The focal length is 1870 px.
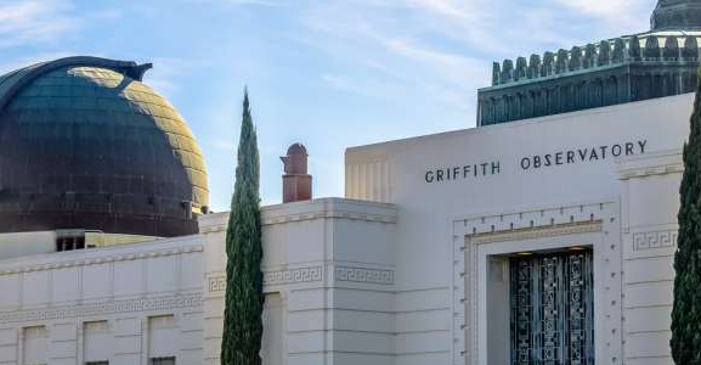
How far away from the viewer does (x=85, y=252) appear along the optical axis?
1778 inches

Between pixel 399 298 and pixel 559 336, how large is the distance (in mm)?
3845

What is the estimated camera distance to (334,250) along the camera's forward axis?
3712 cm

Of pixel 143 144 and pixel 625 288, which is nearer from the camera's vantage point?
pixel 625 288

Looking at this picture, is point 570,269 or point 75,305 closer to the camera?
point 570,269

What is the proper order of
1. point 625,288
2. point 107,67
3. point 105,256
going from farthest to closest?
point 107,67 > point 105,256 > point 625,288

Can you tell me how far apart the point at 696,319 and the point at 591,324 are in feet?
15.2

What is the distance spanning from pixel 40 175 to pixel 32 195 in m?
0.56

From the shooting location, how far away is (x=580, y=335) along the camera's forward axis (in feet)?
116

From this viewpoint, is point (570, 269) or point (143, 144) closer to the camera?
point (570, 269)

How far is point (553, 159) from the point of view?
35446 mm

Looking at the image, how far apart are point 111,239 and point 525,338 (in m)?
16.3

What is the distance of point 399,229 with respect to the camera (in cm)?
3816

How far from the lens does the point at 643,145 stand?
3411 cm

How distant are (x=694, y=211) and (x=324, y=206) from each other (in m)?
8.82

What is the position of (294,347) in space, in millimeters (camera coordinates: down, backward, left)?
(3302, -37505, 1121)

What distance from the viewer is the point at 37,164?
49.8 m

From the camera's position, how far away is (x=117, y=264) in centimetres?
4440

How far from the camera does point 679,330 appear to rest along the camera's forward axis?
101ft

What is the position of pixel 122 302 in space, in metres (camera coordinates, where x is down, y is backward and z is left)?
(2.81, -43.94, 5.36)

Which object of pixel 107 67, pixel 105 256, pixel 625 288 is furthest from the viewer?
pixel 107 67

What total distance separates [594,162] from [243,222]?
299 inches

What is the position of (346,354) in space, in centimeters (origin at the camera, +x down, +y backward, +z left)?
(341, -3708, 7)
